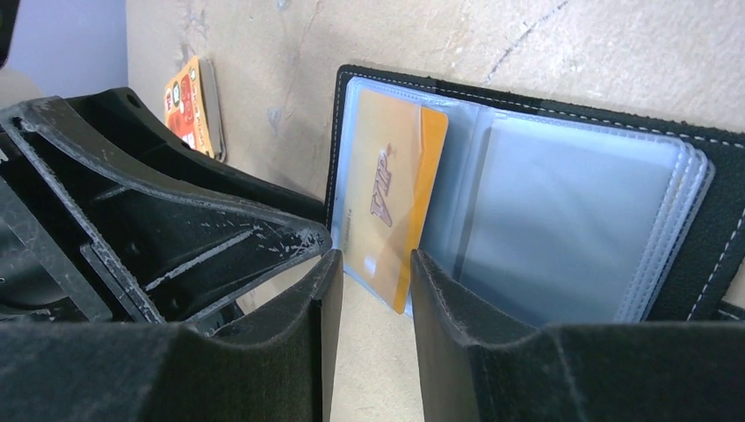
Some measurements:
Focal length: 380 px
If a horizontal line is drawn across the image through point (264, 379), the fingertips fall above it.
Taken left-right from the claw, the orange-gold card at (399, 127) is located 0.009 m to the right.
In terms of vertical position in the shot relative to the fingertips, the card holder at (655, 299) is further down.
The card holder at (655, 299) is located 0.090 m from the end effector's fingertips.
